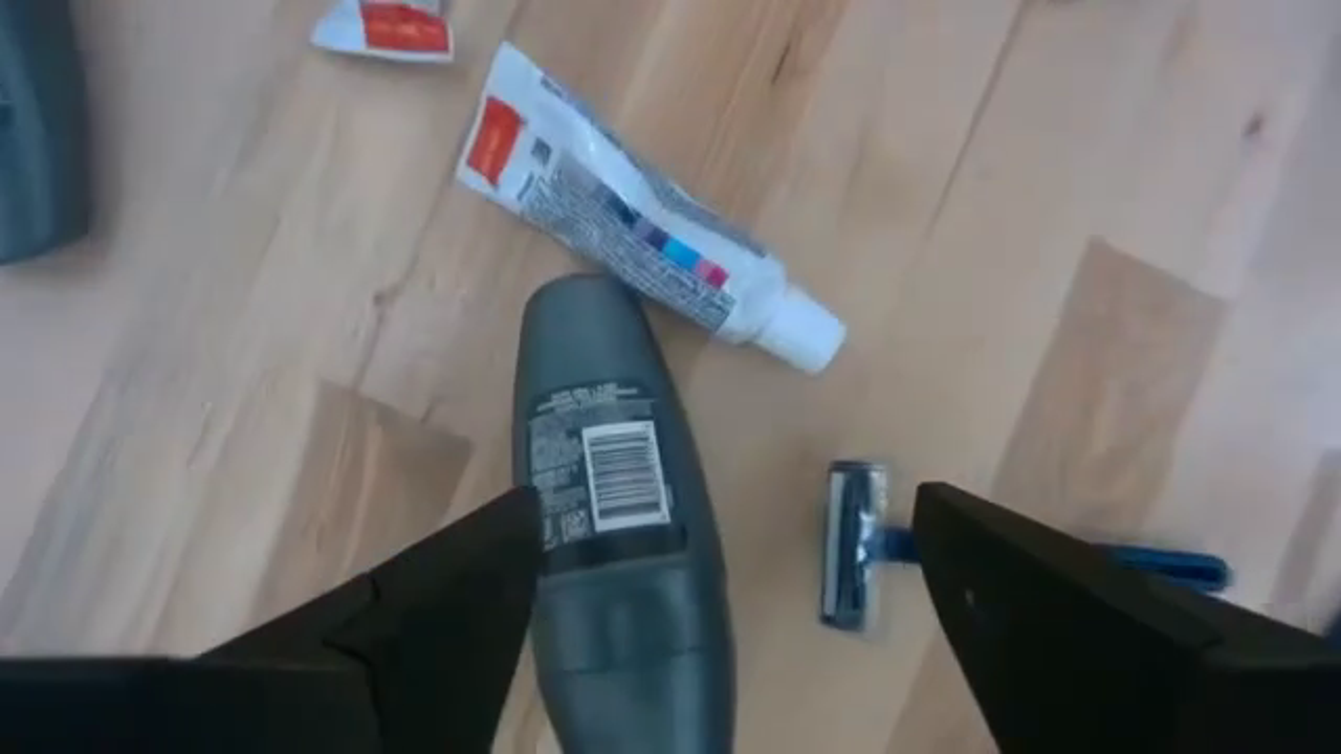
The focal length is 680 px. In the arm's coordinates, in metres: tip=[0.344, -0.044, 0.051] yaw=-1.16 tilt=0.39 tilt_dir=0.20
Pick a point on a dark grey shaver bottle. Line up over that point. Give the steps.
Dark grey shaver bottle: pixel (631, 621)
Going straight down, the gripper lands at: (709, 479)
Offset right in the picture ≈ -0.017 m
Offset up in the picture ≈ -0.026 m
Picture right, in the arm's axes = (cos(yaw), sin(yaw)) = (cos(-1.16), sin(-1.16)) = (0.399, -0.917)
Picture up, in the arm's axes = (-sin(yaw), cos(yaw)) = (0.917, 0.399)
Move = offset right × picture right + offset up × picture up = -0.017 × (0.399, -0.917) + (-0.026) × (0.917, 0.399) = (-0.031, 0.005) m
New position = tip + move = (0.344, -0.044) + (-0.031, 0.005) = (0.313, -0.039) m
Distance to move = √((-0.031)² + 0.005²) = 0.031 m
Lined up before the move (within 0.02 m)? 0.031 ≥ 0.02, so no
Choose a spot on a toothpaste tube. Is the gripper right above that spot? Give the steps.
Toothpaste tube: pixel (547, 160)
Going straight down, the gripper lands at: (709, 479)
Offset right in the picture ≈ -0.036 m
Offset up in the picture ≈ 0.071 m
Picture right, in the arm's axes = (cos(yaw), sin(yaw)) = (cos(-1.16), sin(-1.16)) = (0.399, -0.917)
Picture up, in the arm's axes = (-sin(yaw), cos(yaw)) = (0.917, 0.399)
Move = offset right × picture right + offset up × picture up = -0.036 × (0.399, -0.917) + 0.071 × (0.917, 0.399) = (0.051, 0.061) m
New position = tip + move = (0.344, -0.044) + (0.051, 0.061) = (0.395, 0.017) m
Distance to move = √(0.051² + 0.061²) = 0.080 m
Lined up (within 0.02 m)? 0.080 ≥ 0.02, so no
